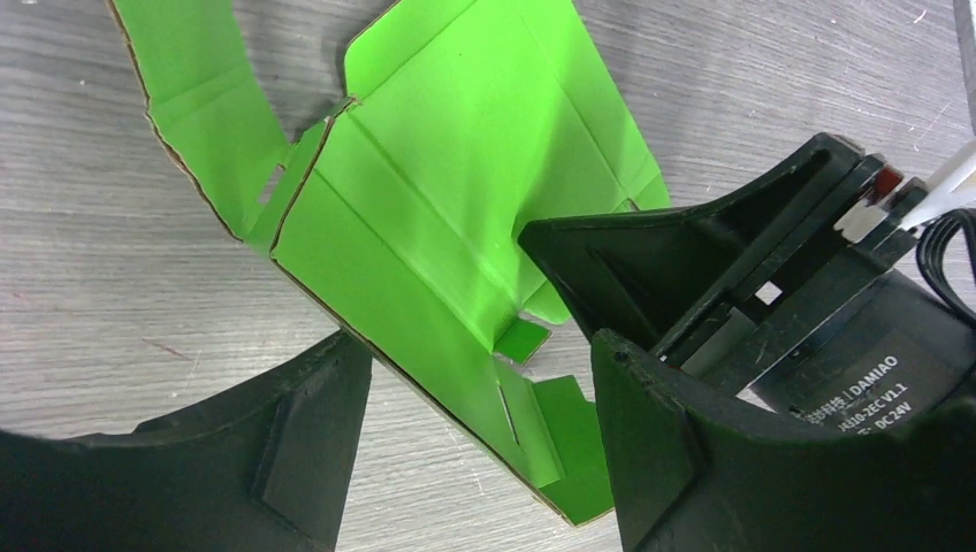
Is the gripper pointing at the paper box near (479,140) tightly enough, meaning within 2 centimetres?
yes
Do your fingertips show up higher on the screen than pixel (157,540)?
yes
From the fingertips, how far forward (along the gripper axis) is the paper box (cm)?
roughly 9 centimetres
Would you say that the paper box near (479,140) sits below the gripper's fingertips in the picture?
no
